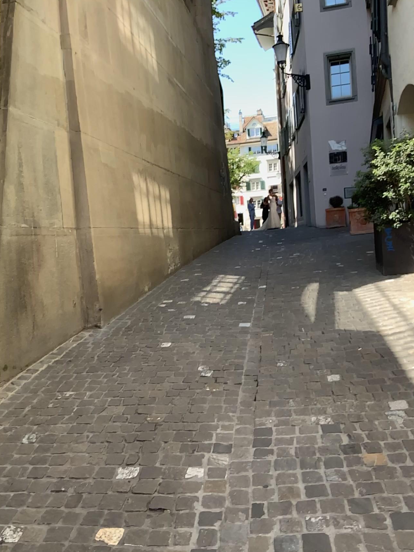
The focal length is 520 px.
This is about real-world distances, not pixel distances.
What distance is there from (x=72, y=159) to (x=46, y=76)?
75cm

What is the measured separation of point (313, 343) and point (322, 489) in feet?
6.28

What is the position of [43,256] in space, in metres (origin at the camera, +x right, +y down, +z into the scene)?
(-1.35, -0.16, 4.33)

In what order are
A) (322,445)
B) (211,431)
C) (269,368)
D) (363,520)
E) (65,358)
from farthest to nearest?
(65,358) > (269,368) > (211,431) > (322,445) > (363,520)

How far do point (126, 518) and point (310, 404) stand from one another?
4.27 feet

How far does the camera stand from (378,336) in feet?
13.2

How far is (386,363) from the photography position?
3.48m

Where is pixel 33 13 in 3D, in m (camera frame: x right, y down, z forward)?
(-1.45, -2.20, 4.36)

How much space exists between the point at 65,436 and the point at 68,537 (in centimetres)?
85

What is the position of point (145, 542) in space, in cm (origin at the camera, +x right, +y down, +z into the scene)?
(-24, 104, 205)

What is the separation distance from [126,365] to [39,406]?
2.57ft

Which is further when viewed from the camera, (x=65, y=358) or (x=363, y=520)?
(x=65, y=358)

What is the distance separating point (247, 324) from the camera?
4800 mm

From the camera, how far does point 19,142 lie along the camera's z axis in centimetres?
404

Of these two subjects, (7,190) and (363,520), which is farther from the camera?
(7,190)

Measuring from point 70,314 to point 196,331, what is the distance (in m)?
1.16

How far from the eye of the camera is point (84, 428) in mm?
2982

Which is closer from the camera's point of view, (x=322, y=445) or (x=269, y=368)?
(x=322, y=445)

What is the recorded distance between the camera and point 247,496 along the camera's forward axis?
2269mm

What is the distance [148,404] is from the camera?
10.7ft

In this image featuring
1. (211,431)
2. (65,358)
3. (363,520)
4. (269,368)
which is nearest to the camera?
(363,520)

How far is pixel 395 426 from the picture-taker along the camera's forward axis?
267cm

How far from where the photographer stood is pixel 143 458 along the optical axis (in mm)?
2635
